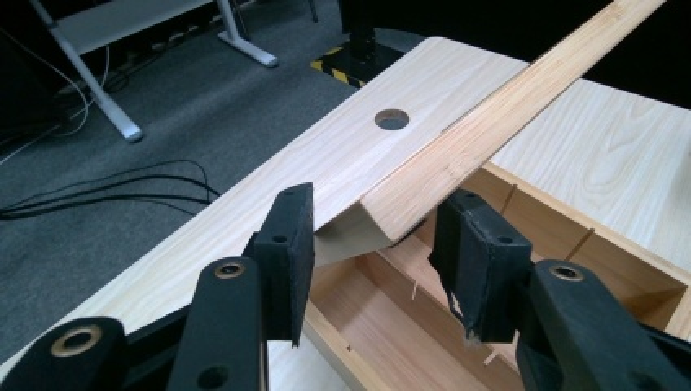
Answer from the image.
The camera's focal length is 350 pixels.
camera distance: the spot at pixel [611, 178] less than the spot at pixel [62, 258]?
yep
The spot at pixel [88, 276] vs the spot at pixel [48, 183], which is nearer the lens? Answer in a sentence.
Of the spot at pixel [88, 276] and the spot at pixel [48, 183], the lower depth value goes to the spot at pixel [88, 276].
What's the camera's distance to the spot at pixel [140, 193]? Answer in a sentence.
The z-distance from the camera to the spot at pixel [140, 193] is 1.30m.
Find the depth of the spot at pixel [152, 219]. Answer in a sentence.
The camera is separated from the spot at pixel [152, 219] by 1.22m.
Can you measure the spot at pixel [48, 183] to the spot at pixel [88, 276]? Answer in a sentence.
In the real scene, the spot at pixel [48, 183] and the spot at pixel [88, 276] are separated by 0.55m, point to point.
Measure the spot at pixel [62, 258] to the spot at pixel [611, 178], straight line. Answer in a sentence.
The straight-line distance between the spot at pixel [62, 258] and the spot at pixel [611, 178] is 1.45m.
